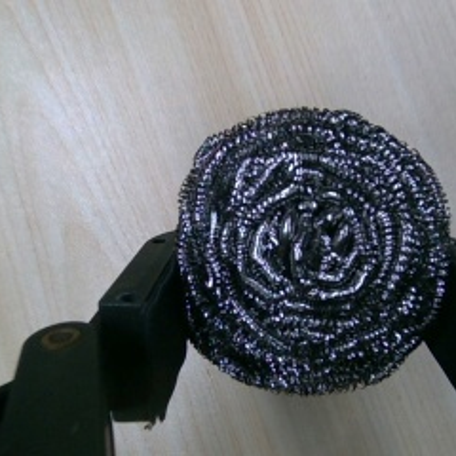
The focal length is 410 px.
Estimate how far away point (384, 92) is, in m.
0.13
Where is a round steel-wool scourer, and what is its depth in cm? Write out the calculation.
Position in the image: (312, 236)
Opposite edges: (314, 111), (314, 392)
Span in the image = 392 - 111 = 281 px
Real span: about 4.8 cm
Depth = focal length * real span / span in the image = 410 * 4.8 / 281 = 7.0 cm
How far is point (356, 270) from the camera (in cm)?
6.8
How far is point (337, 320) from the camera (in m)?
0.07
